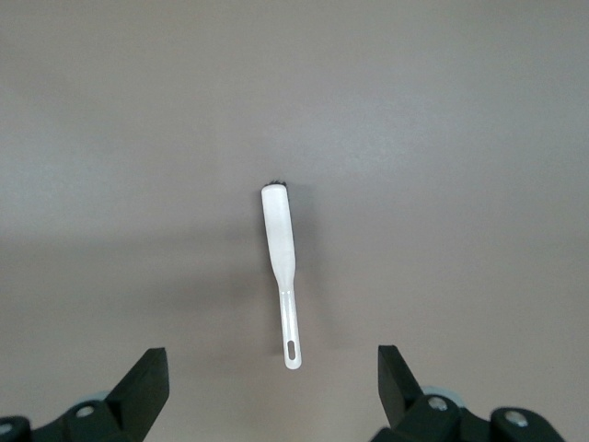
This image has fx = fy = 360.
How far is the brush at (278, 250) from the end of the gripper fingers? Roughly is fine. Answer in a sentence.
The gap from the gripper tips to the brush at (278, 250) is around 15 in.
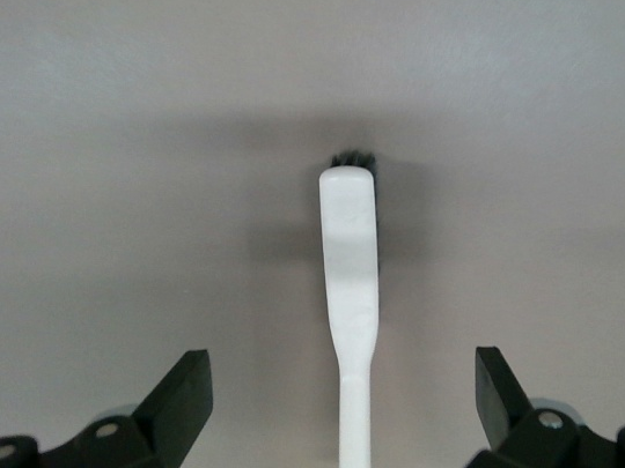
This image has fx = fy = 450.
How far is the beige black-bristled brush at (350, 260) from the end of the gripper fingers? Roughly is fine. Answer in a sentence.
The gap from the gripper tips to the beige black-bristled brush at (350, 260) is around 6 in.
